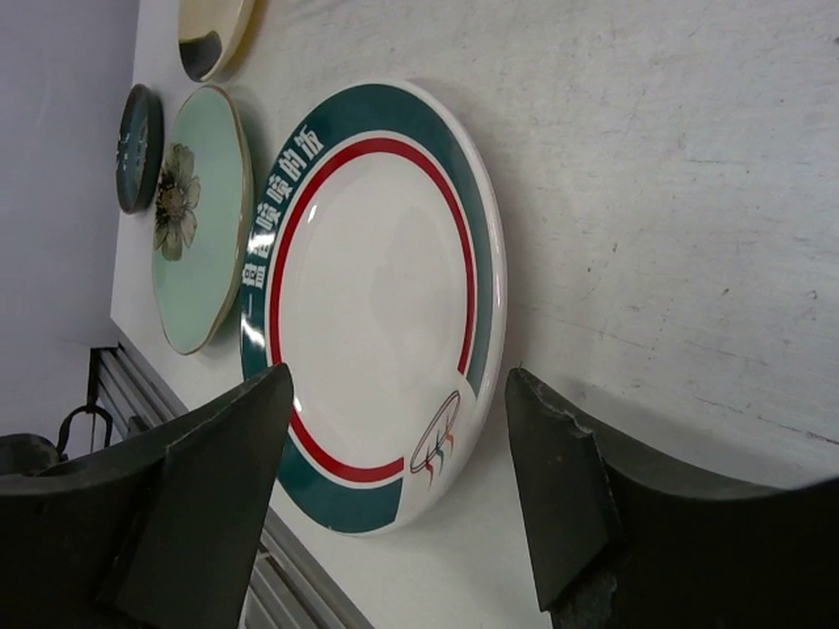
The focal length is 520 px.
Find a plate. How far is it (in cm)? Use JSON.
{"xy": [374, 274], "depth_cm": 24.5}
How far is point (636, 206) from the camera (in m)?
0.154
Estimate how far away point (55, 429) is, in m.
0.720
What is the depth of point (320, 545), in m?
0.277
